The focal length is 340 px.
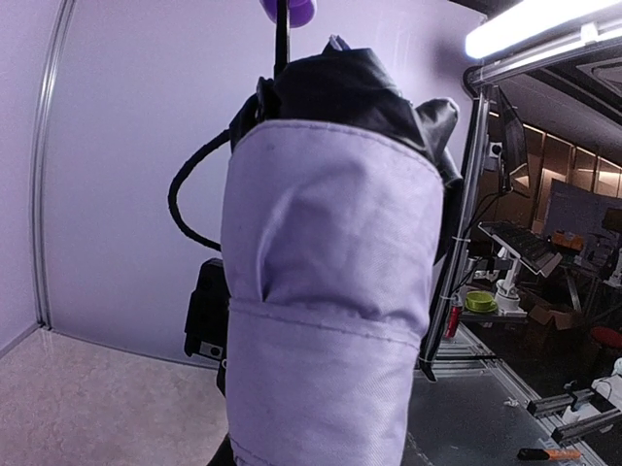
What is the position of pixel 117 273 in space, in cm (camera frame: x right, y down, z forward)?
(-46.4, 9.5, 72.4)

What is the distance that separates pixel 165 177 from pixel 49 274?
0.435 meters

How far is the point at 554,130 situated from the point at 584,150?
2.123 feet

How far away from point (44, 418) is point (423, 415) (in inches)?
25.61

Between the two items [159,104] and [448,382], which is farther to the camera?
[448,382]

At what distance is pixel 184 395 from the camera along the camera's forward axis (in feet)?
1.940

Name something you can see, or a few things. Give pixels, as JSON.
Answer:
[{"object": "crinkly fabric", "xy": [326, 292]}]

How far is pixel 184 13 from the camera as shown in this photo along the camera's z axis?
616 millimetres

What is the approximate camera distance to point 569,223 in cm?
314.0

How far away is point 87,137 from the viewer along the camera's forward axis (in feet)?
2.149

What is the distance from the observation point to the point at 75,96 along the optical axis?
630mm

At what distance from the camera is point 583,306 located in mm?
2663

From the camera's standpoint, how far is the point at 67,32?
0.590 meters

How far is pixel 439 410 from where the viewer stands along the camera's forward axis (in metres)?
0.643

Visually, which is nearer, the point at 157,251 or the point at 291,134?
the point at 291,134

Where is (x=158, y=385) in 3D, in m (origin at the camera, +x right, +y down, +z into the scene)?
(-0.309, 0.308, 0.600)

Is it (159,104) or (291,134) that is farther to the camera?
(159,104)

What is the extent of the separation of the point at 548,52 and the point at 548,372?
261.9 cm
